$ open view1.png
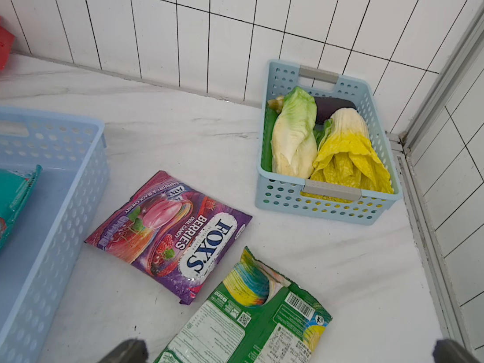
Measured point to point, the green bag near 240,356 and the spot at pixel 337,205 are 22.3 cm apart.
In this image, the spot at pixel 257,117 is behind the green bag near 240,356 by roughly 27.6 cm.
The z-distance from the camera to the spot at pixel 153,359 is 32.0 cm.
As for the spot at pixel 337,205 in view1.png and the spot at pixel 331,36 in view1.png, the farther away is the spot at pixel 331,36 in view1.png.
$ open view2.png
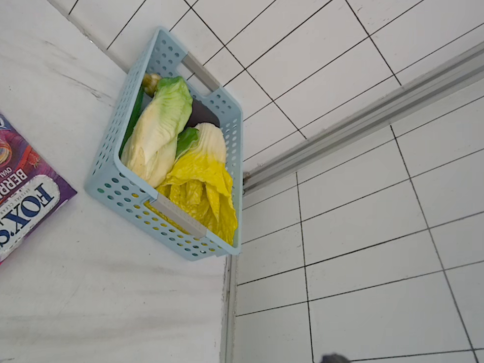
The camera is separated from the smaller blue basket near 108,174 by 34.3 cm.
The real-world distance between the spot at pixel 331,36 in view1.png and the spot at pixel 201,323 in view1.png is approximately 48.1 cm.
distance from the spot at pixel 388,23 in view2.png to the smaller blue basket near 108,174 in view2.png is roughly 43.7 cm
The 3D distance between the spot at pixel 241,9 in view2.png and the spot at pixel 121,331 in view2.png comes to 44.5 cm.
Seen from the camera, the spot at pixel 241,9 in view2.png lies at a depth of 50.9 cm.
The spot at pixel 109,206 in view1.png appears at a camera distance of 43.0 cm.
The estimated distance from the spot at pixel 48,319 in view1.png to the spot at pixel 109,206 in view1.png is 14.2 cm.
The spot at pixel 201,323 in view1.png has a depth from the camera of 32.9 cm.
